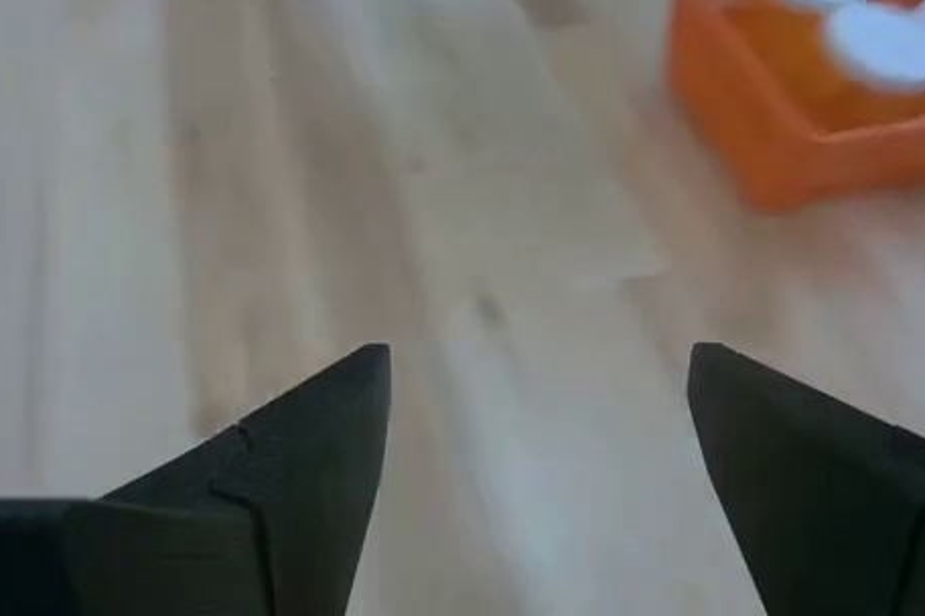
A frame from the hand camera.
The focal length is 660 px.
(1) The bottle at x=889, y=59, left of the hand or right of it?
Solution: right
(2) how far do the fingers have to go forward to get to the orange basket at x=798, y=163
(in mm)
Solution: 143 millimeters
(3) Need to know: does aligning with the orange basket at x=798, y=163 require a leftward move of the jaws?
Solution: no
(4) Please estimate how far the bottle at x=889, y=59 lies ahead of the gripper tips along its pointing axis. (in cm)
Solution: 15.6 centimeters
